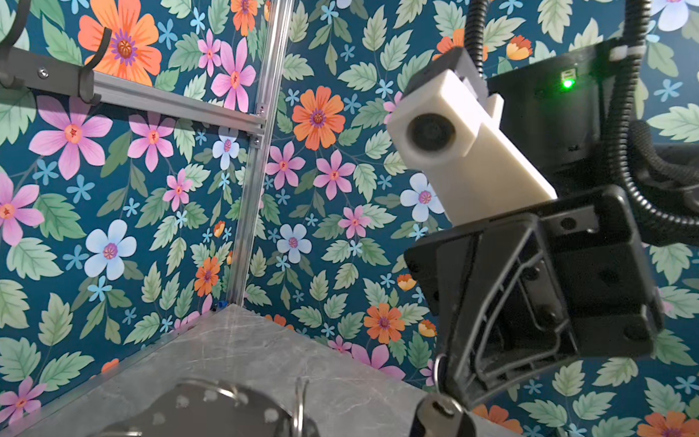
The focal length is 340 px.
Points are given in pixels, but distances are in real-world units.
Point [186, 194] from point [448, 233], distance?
53.5 cm
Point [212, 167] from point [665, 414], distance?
90.2 cm
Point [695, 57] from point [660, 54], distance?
3.9 cm
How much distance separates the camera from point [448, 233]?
20.1 cm
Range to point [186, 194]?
59.4 cm
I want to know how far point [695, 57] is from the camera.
58.9 cm
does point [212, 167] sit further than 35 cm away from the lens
yep
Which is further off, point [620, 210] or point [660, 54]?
point [660, 54]
